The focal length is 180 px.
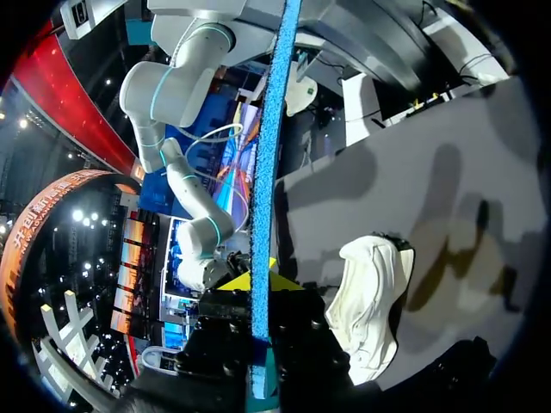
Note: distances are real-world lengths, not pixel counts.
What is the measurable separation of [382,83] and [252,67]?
6.466ft

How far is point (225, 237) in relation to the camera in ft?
1.702

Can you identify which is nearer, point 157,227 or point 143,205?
point 143,205

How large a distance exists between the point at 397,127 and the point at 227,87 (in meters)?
5.359

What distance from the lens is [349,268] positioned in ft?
0.824

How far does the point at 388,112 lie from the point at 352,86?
30.7 cm

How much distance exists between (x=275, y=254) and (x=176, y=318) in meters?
6.569

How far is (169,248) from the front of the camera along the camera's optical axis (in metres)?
5.350

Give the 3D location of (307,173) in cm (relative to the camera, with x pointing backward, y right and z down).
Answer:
(-59.8, 12.9, -10.9)

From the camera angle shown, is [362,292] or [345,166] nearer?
[362,292]

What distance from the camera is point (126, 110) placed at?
0.248m

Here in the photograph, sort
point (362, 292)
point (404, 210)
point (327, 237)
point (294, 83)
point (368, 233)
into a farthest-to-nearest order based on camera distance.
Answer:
point (294, 83) > point (327, 237) > point (368, 233) > point (404, 210) > point (362, 292)

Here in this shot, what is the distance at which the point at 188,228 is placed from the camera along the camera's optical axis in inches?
17.94

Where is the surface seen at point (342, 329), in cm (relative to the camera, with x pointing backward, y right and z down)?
(-21.7, 11.2, 18.9)

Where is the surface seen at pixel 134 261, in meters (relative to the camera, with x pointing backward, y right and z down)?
(-4.879, -4.700, 1.930)

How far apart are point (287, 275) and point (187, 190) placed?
0.427 metres

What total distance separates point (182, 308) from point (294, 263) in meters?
6.469

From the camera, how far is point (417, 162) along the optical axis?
23.5 centimetres

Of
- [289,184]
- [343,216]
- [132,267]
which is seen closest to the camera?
[343,216]

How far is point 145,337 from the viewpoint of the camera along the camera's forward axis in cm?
427.1

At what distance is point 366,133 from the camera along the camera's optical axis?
633 mm

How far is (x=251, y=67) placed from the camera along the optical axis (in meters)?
1.836

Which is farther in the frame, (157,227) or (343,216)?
(157,227)
